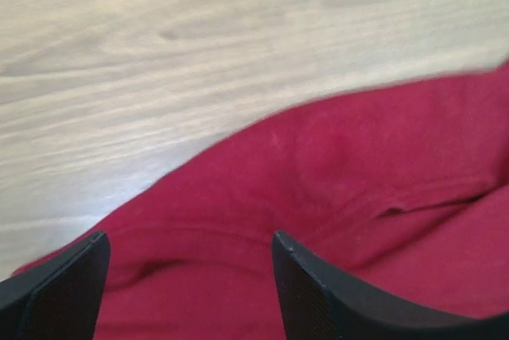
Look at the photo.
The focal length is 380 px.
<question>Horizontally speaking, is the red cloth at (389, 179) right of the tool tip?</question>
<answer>yes</answer>
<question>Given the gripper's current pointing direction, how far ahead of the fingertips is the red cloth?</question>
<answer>8.7 cm</answer>
